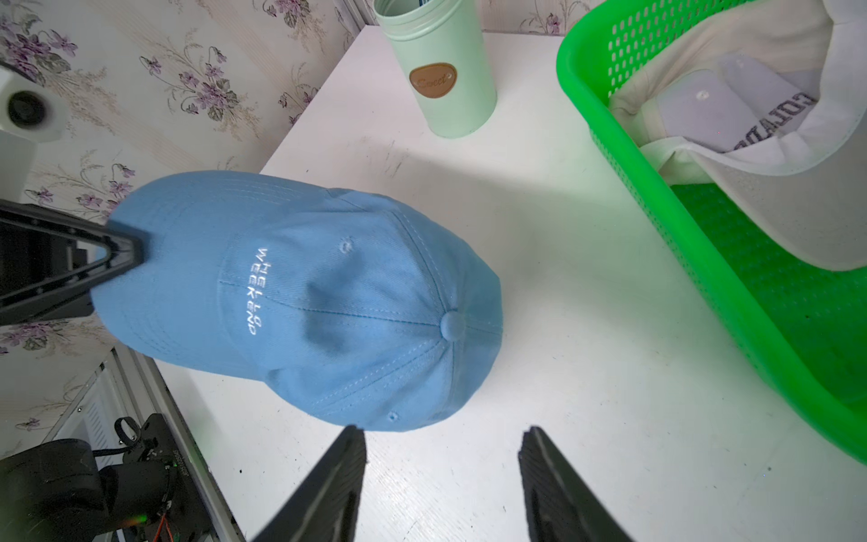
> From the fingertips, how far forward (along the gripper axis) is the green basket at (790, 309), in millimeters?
Roughly 134 mm.
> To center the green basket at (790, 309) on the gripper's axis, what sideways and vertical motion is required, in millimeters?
Right by 269 mm and down by 42 mm.
